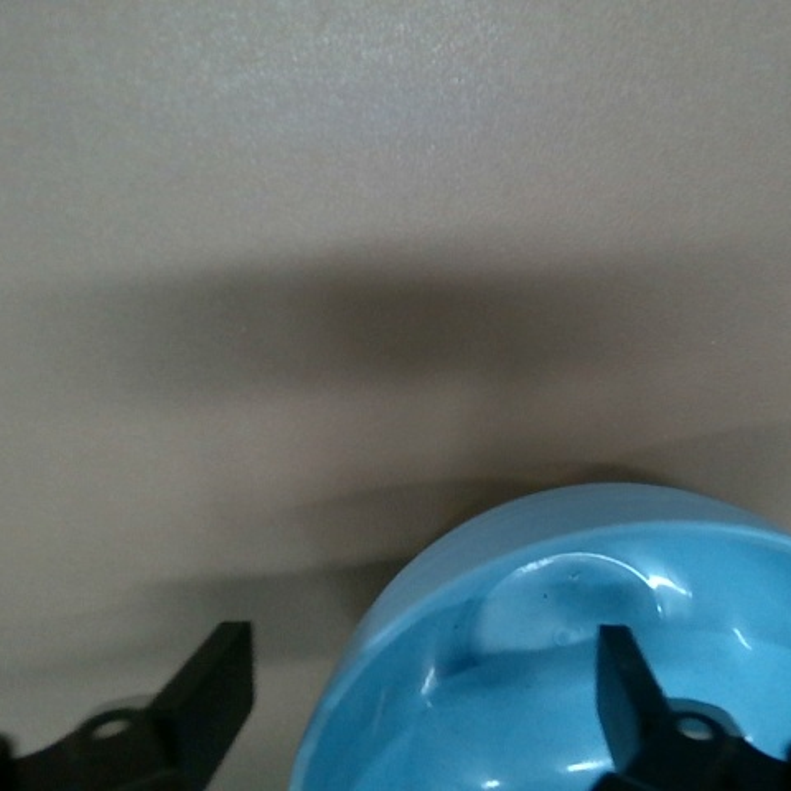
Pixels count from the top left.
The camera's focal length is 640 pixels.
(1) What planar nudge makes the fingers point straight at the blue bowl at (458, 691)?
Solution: right: 0.8 cm; down: 1.7 cm
